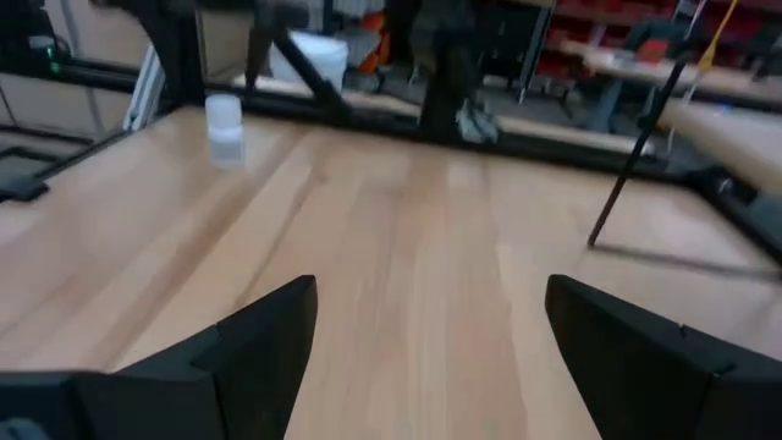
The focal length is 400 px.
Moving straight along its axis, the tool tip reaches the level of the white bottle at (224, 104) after 310mm.
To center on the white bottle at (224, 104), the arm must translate left.
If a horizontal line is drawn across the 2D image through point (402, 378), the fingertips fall above it.
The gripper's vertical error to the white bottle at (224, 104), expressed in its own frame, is 28mm up.
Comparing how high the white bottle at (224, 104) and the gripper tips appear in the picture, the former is higher.
